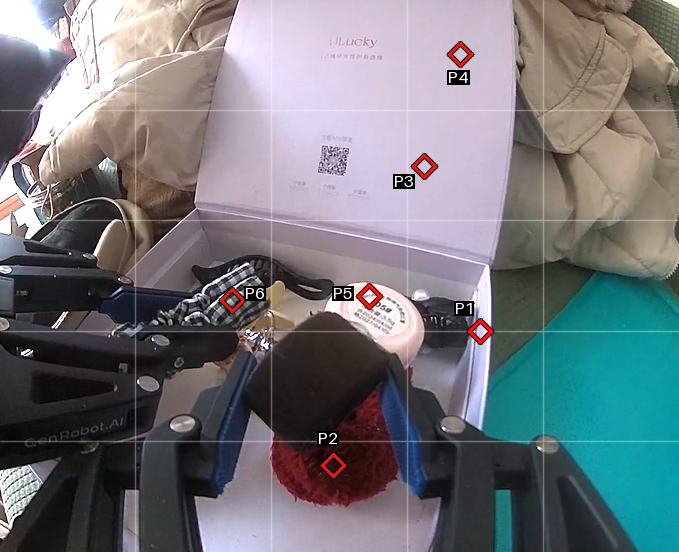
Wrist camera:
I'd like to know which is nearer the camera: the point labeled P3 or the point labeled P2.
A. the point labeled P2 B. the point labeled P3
A
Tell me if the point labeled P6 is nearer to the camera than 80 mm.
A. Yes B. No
B
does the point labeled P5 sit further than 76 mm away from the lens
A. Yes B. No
A
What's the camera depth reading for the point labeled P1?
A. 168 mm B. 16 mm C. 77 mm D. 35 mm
A
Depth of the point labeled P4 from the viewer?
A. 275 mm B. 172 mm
B
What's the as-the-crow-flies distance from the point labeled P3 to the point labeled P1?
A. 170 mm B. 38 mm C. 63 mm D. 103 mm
D
